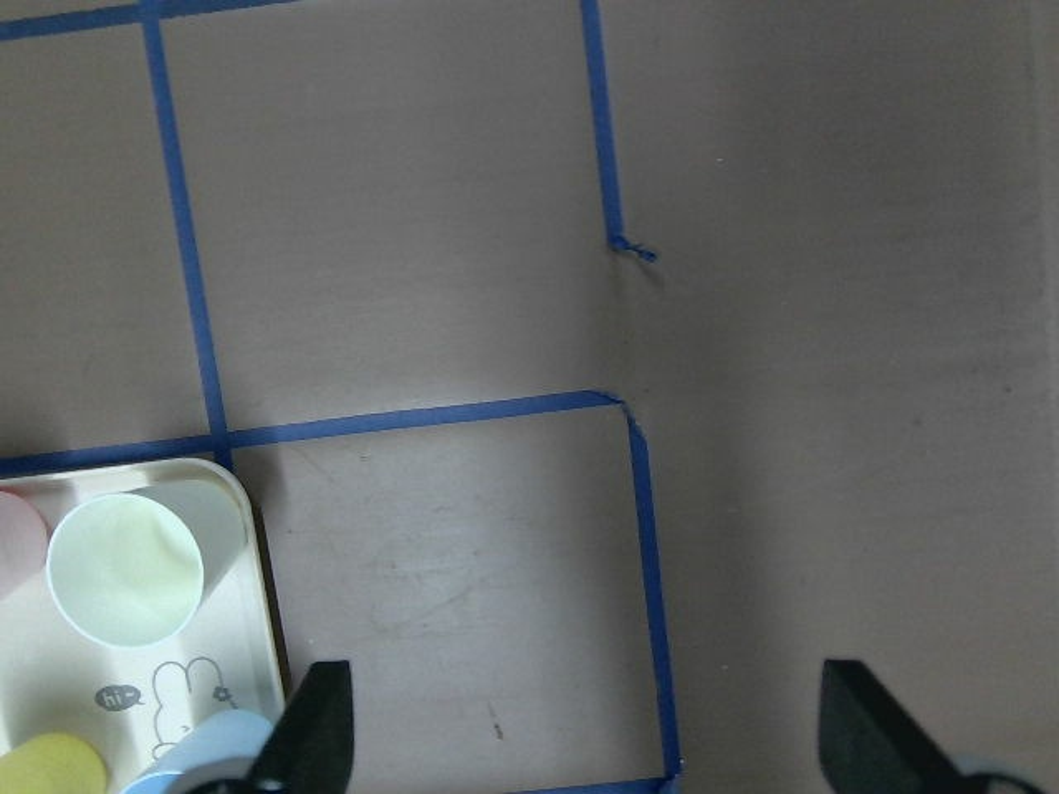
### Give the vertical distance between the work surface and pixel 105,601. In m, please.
0.051 meters.

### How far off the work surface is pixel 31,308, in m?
0.000 meters.

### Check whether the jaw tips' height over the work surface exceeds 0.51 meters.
No.

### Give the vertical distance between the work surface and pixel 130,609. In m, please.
0.043 meters.

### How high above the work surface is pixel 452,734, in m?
0.000 meters.

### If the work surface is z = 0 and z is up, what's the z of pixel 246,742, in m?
0.036 meters.

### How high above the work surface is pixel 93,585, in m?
0.053 meters.

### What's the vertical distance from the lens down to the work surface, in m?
0.426 meters.

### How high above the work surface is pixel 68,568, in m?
0.065 meters.

